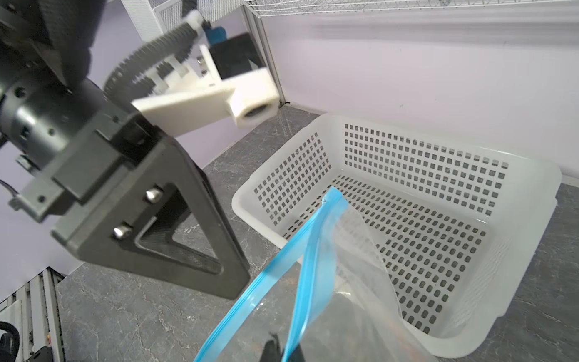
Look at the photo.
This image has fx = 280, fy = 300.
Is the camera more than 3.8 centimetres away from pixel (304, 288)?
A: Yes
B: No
A: Yes

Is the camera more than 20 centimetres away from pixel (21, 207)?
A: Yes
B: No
B: No

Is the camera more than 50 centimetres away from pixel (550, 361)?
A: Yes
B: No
B: No

